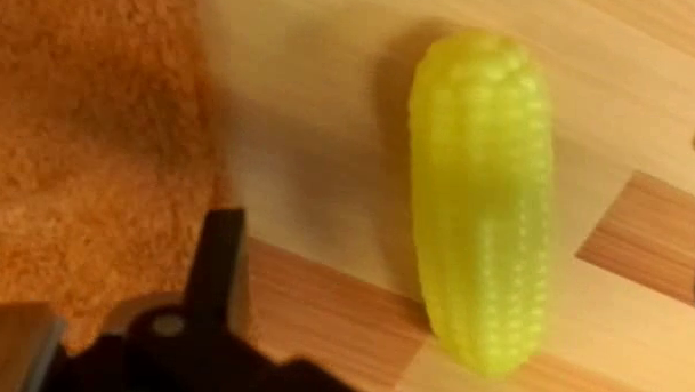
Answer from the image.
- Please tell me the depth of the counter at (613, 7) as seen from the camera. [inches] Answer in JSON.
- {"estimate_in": 8.1}
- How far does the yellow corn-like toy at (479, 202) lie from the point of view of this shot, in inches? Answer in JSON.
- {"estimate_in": 7.9}
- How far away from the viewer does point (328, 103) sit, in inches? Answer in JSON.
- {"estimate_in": 8.3}
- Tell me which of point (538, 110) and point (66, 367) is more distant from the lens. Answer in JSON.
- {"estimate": "point (538, 110)"}
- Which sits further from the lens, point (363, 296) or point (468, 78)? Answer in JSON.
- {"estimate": "point (363, 296)"}
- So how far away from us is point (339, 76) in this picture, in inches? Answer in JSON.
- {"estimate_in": 8.2}
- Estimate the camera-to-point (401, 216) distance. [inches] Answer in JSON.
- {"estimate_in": 9.0}
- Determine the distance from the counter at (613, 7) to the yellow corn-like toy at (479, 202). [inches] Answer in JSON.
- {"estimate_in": 2.4}
